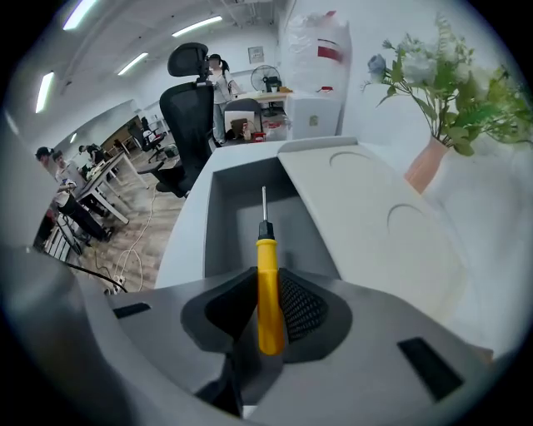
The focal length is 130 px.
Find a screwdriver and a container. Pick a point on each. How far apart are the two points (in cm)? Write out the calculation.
Screwdriver: pixel (267, 249), depth ≈ 11.2 cm
Container: pixel (219, 219), depth ≈ 15.6 cm
Gap across the image ≈ 6.7 cm
Depth gap = 15.6 − 11.2 = 4.4 cm
Distance = √(gap across the image² + depth gap²) = √(6.7² + 4.4²) = 8.0 cm
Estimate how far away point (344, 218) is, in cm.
9.9
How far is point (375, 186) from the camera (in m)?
0.117
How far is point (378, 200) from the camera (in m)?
0.106
